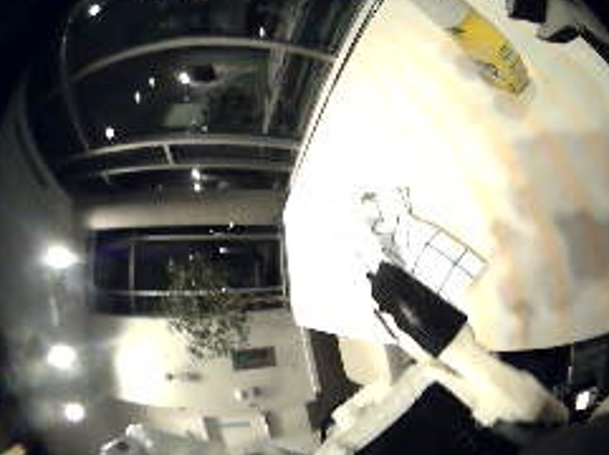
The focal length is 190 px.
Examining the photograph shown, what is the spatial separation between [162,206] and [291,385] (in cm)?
337.0

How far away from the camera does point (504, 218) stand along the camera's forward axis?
6.89 inches

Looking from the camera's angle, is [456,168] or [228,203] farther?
[228,203]

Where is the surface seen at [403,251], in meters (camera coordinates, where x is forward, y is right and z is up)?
(0.340, 0.190, -0.045)

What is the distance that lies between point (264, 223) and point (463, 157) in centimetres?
290.7

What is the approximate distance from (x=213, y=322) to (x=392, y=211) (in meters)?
2.43

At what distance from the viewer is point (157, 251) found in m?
3.10

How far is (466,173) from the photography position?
0.23m

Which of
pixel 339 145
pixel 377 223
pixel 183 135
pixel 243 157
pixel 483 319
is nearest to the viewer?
pixel 483 319

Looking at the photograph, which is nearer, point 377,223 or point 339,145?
point 377,223

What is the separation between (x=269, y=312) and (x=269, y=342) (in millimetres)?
505

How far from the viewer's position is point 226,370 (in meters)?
2.38

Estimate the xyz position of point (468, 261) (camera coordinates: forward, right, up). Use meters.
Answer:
(0.208, 0.229, -0.045)

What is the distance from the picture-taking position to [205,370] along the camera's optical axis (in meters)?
2.29

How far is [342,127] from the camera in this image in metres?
0.68

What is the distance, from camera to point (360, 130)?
0.56 meters

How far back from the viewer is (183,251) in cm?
325.0

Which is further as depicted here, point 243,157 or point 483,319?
point 243,157

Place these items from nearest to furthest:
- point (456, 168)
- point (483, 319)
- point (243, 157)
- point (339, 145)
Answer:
point (483, 319) < point (456, 168) < point (339, 145) < point (243, 157)

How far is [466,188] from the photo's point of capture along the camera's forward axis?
0.775 feet

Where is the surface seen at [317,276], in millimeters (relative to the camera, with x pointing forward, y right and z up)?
(885, 57, -231)

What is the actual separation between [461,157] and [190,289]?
2.70m

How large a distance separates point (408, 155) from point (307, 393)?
3.52 m
